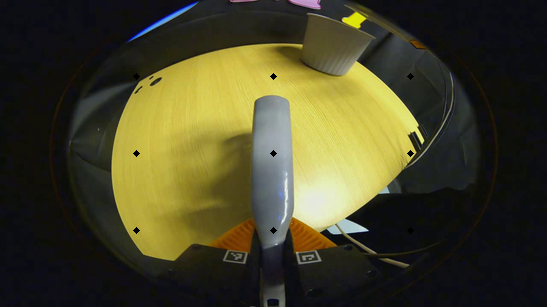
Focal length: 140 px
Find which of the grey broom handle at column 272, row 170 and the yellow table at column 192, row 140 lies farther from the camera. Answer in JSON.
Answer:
{"result": "yellow table"}
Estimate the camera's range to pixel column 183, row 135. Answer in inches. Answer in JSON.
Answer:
{"result_in": 7.4}
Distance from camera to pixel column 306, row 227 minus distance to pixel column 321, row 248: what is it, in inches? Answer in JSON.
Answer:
{"result_in": 1.3}
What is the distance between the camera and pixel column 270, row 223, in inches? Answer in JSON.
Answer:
{"result_in": 3.7}
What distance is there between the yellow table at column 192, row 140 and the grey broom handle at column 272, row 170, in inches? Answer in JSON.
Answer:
{"result_in": 6.2}
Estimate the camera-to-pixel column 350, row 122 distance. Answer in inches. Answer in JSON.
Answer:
{"result_in": 8.8}
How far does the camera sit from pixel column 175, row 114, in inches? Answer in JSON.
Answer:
{"result_in": 7.9}
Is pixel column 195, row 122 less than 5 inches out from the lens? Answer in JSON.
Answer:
{"result": false}
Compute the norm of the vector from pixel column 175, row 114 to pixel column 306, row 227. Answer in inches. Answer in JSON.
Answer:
{"result_in": 11.3}
